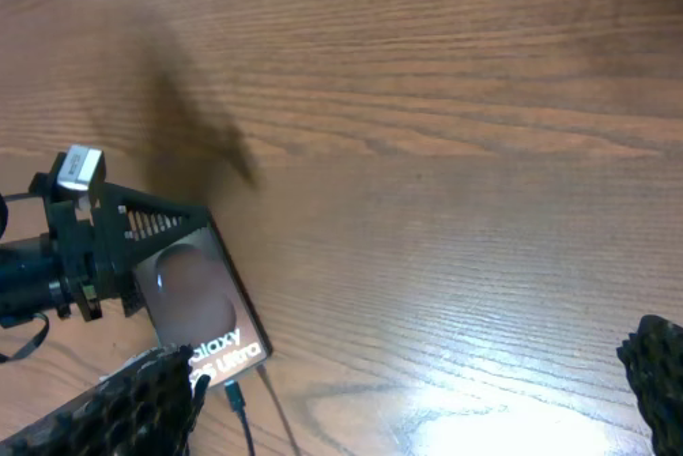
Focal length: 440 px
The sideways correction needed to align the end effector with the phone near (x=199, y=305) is 0.179 meters to the left.
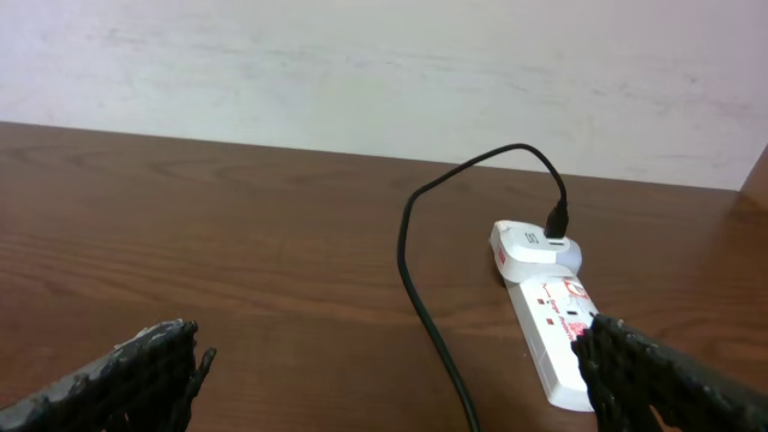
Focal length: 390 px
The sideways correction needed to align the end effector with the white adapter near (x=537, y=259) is 0.131 meters to the right.
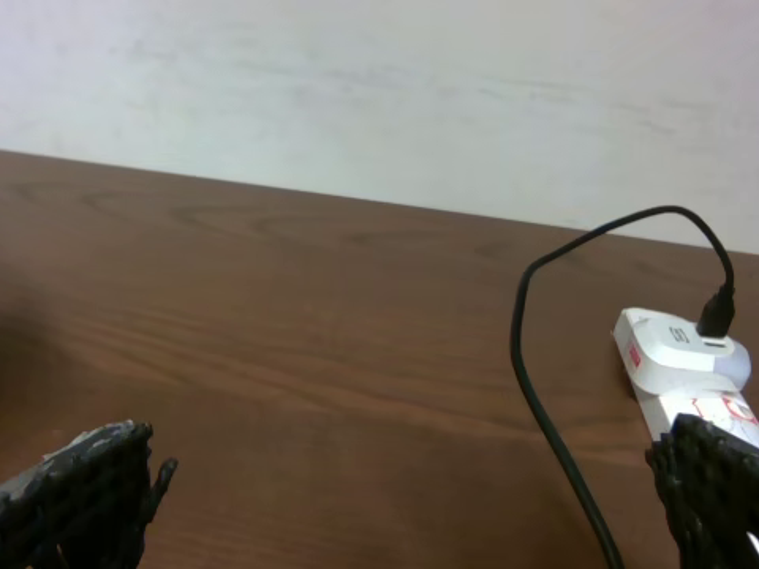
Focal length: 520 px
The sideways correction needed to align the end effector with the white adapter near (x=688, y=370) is 0.181 meters to the right.
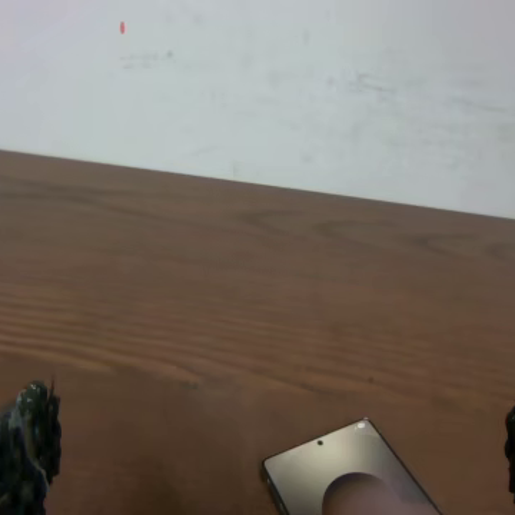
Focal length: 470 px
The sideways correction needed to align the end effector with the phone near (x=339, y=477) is 0.026 meters to the right.
